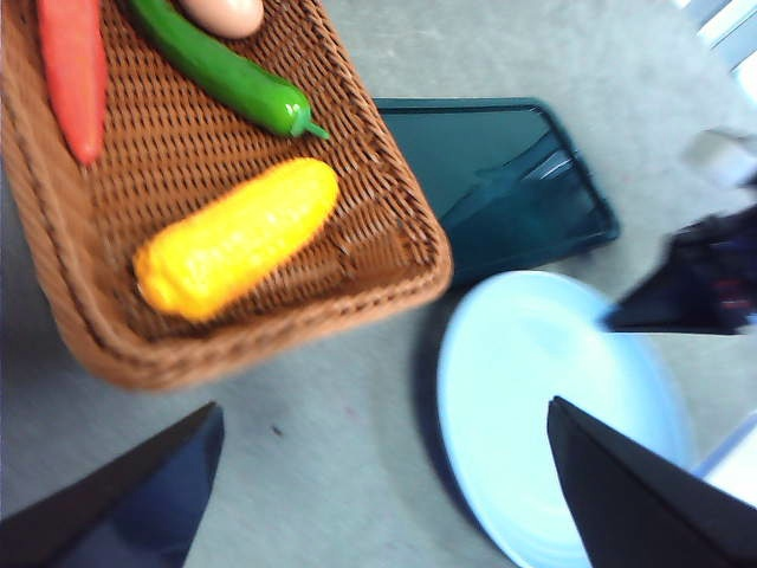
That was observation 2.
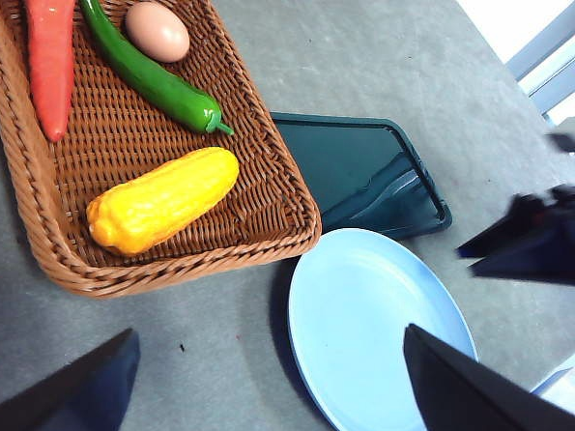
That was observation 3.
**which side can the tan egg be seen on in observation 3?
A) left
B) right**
A) left

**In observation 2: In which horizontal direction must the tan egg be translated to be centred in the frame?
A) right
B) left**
A) right

